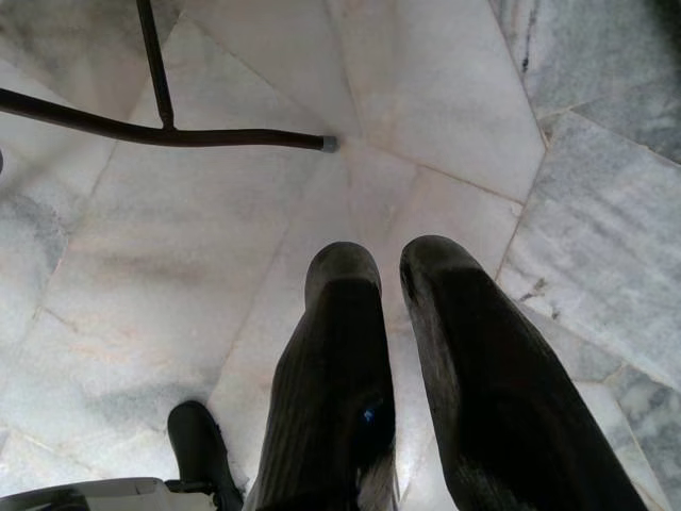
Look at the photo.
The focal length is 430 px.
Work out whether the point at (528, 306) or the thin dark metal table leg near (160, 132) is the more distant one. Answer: the point at (528, 306)
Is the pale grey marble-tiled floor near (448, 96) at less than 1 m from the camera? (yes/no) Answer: yes
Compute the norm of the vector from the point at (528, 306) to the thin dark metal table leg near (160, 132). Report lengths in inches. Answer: 22 in
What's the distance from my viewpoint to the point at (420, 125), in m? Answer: 0.68 m
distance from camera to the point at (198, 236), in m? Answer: 0.68 m
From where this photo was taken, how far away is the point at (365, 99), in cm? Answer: 69 cm
